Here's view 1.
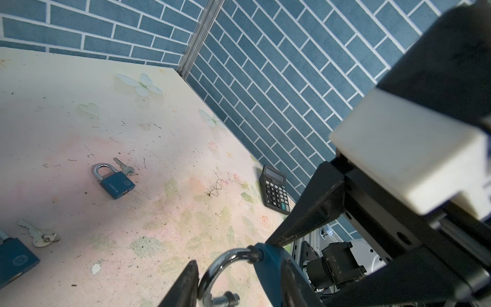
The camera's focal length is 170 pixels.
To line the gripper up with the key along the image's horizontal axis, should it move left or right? left
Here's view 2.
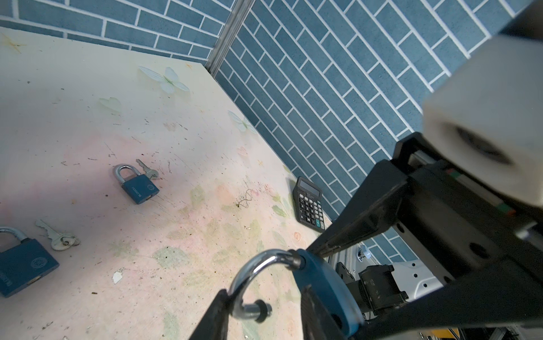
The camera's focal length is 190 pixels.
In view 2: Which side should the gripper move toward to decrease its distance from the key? left
